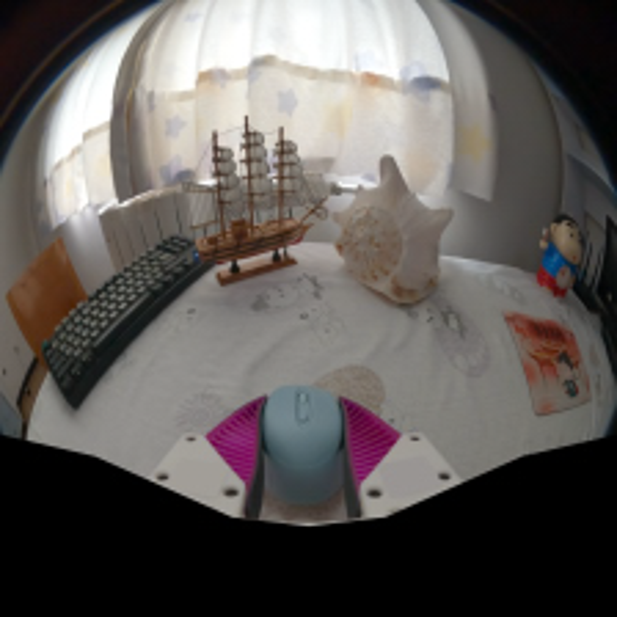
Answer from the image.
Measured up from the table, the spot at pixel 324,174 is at 10.9 centimetres.
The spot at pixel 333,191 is 6.9 centimetres above the table.
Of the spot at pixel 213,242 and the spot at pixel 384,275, the spot at pixel 384,275 is lower.
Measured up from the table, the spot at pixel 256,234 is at 6.7 centimetres.
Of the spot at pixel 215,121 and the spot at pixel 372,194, the spot at pixel 215,121 is higher.
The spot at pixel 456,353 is 0.0 centimetres above the table.
